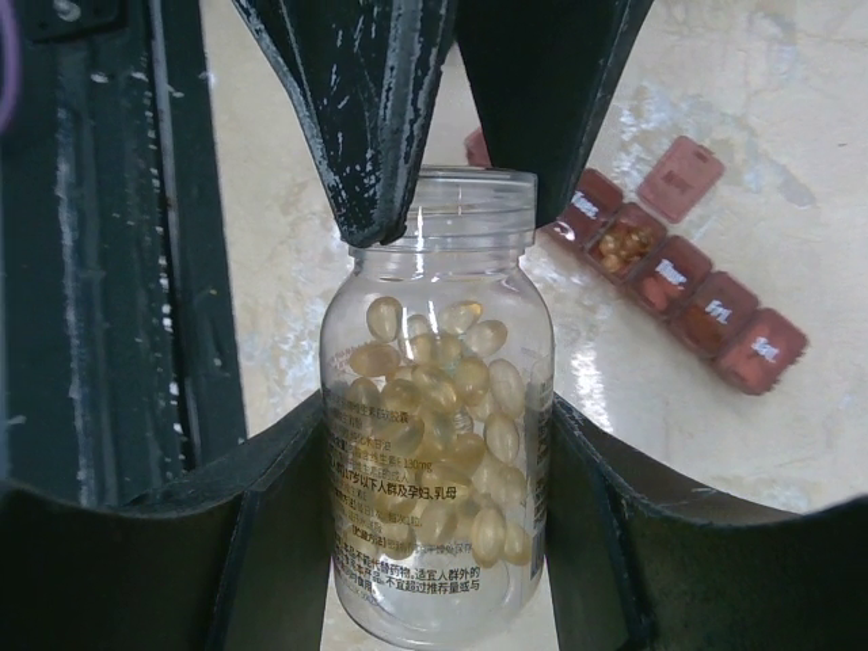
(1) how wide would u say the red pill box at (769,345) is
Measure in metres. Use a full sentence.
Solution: The red pill box at (769,345) is roughly 0.027 m across.
